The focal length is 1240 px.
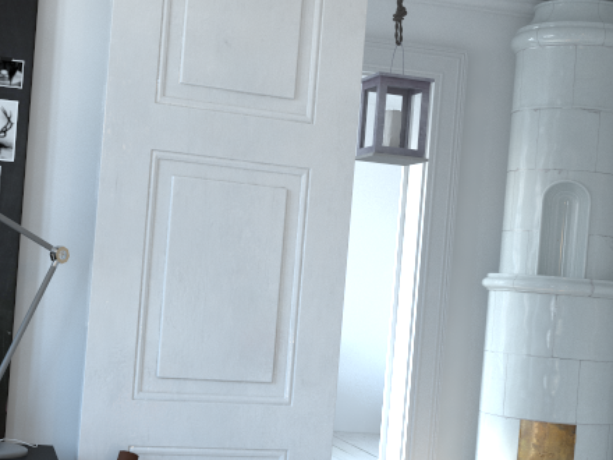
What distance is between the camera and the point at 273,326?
311 cm

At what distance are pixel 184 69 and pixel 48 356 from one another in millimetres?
789

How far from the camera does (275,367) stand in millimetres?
3117

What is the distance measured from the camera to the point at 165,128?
3.00 m

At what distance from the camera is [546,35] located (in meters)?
6.22

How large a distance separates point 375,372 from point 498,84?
4.44 m

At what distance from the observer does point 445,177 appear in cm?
652

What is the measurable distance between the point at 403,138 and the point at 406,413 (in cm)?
216

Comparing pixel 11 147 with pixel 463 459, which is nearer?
pixel 11 147

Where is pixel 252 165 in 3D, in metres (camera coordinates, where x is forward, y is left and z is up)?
(3.09, 0.13, 0.16)

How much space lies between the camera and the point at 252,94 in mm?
3104

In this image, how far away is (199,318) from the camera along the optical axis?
303 cm

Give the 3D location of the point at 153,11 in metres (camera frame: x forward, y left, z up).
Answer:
(3.00, 0.37, 0.52)

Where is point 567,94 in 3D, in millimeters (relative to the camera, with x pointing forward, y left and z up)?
(6187, -1289, 668)

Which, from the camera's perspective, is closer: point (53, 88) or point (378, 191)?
point (53, 88)

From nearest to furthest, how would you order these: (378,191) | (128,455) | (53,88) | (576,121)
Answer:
1. (128,455)
2. (53,88)
3. (576,121)
4. (378,191)

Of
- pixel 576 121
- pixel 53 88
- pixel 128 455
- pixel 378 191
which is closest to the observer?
pixel 128 455

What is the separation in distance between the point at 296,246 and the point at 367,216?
750cm

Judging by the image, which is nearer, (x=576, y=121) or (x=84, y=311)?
(x=84, y=311)

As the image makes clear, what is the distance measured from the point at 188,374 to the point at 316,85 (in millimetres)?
800

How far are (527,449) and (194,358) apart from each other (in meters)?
3.42

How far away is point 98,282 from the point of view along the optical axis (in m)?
2.93

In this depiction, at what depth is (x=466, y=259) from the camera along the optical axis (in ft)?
21.6
